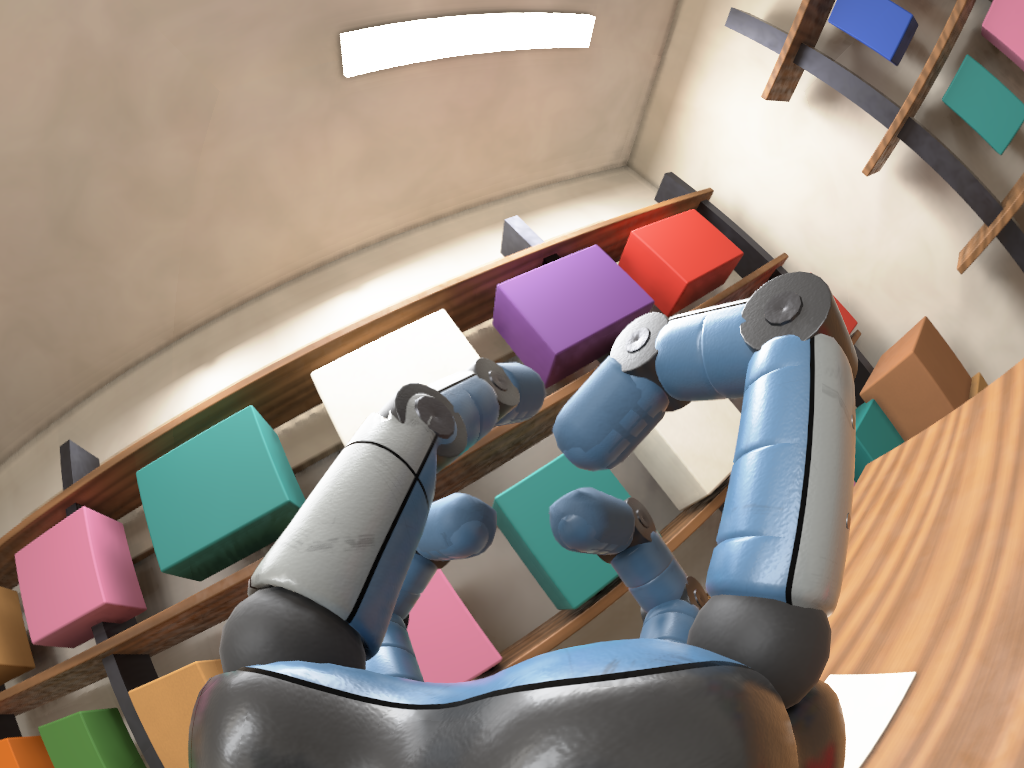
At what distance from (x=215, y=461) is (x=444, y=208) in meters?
1.546

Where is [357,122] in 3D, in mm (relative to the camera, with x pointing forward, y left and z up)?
(1330, 572, 968)

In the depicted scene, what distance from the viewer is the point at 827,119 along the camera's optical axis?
51.23 inches

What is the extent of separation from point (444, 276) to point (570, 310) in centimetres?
75.8

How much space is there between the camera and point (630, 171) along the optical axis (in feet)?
8.040

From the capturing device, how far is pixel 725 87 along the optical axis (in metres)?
1.634

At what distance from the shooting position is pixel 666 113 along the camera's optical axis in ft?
6.625

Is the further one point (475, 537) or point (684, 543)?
point (684, 543)

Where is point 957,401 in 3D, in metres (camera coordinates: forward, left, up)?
(0.978, -1.626, -0.064)

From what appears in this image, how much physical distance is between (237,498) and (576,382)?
37.08 inches

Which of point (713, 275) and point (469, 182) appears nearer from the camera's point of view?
point (713, 275)

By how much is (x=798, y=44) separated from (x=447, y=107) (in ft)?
4.741

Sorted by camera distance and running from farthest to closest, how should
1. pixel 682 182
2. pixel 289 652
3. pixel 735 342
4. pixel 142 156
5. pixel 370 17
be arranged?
pixel 682 182, pixel 370 17, pixel 142 156, pixel 735 342, pixel 289 652

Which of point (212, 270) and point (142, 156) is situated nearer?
point (142, 156)

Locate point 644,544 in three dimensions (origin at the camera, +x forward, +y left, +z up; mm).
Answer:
(119, -40, -48)

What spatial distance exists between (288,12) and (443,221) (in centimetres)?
124.8

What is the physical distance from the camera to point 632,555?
119mm

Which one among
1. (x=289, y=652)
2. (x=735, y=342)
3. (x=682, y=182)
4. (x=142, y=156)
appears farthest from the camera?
(x=682, y=182)

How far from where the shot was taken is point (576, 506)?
4.33 inches

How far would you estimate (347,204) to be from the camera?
63.31 inches

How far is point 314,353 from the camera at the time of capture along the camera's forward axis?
116.6cm

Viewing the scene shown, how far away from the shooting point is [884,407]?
1234 millimetres

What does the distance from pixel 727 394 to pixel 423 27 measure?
1.643 metres
